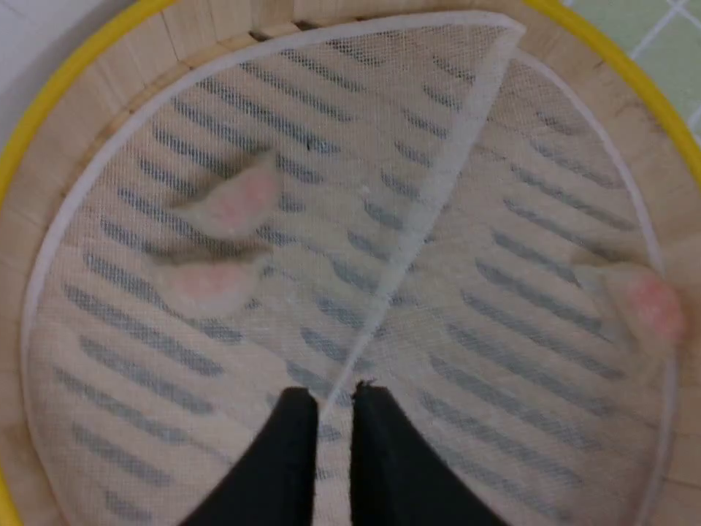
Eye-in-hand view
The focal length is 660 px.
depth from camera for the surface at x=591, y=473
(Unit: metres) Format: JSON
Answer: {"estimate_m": 0.249}
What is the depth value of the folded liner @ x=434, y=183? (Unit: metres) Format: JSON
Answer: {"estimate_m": 0.269}
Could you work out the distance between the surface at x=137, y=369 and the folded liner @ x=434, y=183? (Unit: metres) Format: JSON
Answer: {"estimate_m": 0.137}
